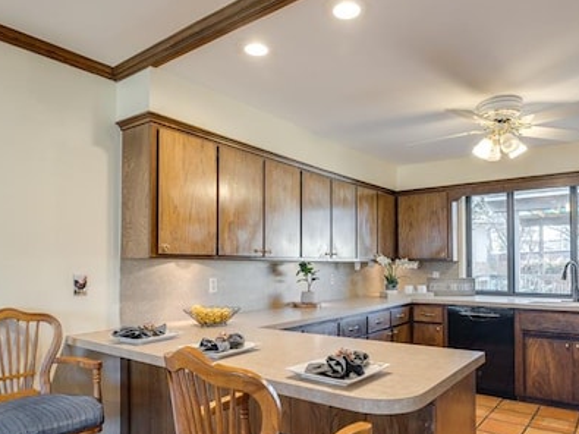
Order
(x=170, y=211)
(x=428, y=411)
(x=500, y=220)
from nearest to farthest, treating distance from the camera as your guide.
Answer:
(x=428, y=411)
(x=170, y=211)
(x=500, y=220)

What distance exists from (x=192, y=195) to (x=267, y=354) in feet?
4.24

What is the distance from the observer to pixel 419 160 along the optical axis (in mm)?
5177

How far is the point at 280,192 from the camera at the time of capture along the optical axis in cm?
363

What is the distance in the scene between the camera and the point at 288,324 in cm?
303

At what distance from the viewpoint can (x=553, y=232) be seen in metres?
4.53

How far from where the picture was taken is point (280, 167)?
12.0ft

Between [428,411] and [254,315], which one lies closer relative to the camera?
[428,411]

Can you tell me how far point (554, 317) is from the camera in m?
3.78

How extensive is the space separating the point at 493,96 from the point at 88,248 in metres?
2.81

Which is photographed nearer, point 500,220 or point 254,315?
point 254,315

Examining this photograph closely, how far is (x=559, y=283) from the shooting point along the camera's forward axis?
4468 mm

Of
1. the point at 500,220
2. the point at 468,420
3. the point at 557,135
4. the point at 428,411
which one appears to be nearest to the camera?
the point at 428,411

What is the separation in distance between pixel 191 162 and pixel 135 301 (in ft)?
3.13

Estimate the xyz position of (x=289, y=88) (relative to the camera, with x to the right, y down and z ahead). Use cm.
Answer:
(1, -87, 315)

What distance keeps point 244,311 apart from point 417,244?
8.03 ft

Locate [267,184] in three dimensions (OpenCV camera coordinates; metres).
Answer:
(-0.16, -0.25, 3.51)

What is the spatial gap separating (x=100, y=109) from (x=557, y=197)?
4.28m

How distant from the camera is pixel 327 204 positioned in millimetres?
4173

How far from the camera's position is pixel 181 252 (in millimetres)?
2810

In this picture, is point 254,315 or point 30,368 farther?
point 254,315

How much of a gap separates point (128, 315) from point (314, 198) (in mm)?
1877

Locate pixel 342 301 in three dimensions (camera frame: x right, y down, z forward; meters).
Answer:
(0.55, 0.87, 4.56)
